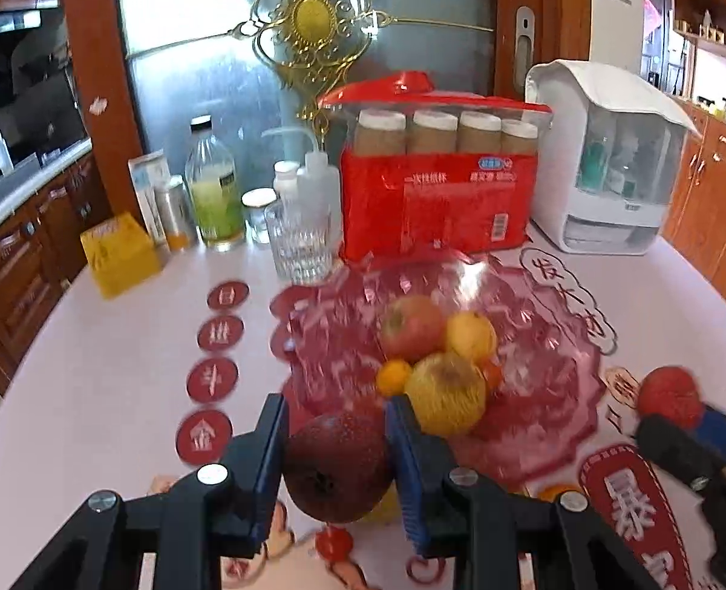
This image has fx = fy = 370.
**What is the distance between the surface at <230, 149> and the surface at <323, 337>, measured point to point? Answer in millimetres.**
397 mm

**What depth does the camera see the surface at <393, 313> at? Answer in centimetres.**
33.5 cm

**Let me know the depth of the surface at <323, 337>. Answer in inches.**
12.9 in

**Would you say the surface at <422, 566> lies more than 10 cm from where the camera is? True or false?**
True

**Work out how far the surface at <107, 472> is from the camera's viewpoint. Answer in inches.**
9.9 in

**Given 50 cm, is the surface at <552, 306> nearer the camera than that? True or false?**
True

